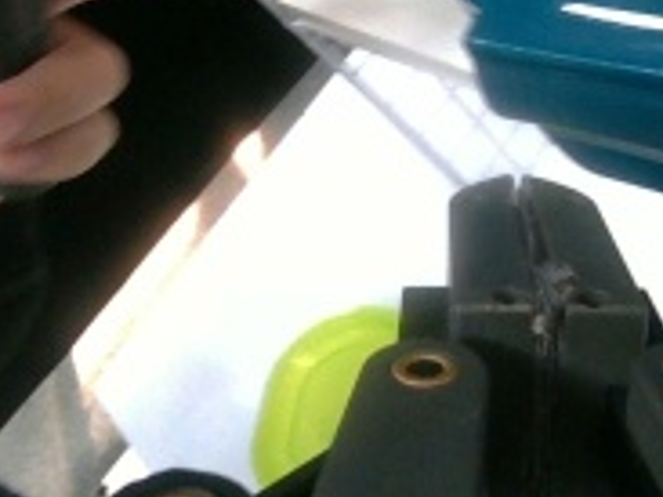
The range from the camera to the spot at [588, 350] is 8 centimetres.
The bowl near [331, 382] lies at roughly 39 centimetres from the camera.
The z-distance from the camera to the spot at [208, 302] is 57 centimetres.
